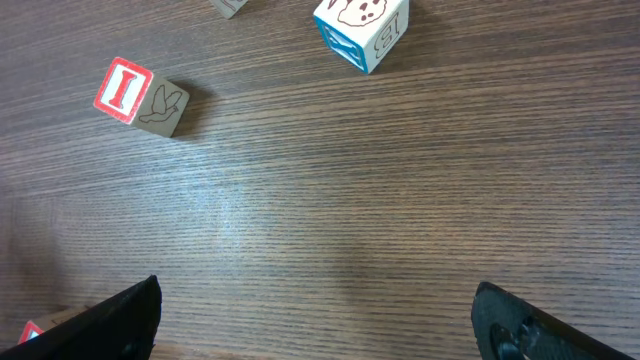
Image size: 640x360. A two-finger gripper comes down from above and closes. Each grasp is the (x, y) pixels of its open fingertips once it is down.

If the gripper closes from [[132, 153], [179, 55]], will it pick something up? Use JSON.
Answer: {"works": true}

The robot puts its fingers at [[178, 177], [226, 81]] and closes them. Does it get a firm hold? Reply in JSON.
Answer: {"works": false, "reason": "misses"}

